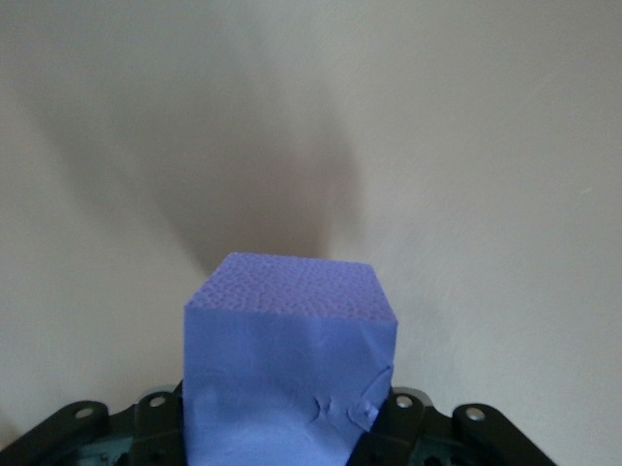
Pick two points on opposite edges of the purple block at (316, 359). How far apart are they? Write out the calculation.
True size ≈ 5.8 cm
Opposite edges: (185, 359), (393, 359)
Size in the image = 393 − 185 = 208 px
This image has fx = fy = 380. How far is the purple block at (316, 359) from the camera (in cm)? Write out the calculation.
Depth = focal length × true size ÷ size in the image = 380 × 5.8 ÷ 208 = 10.6 cm
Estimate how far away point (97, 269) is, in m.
0.206
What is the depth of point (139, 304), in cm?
21.3
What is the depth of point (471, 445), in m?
0.097
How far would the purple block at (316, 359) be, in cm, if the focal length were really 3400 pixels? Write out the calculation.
Depth = focal length × true size ÷ size in the image = 3400 × 5.8 ÷ 208 = 94.8 cm
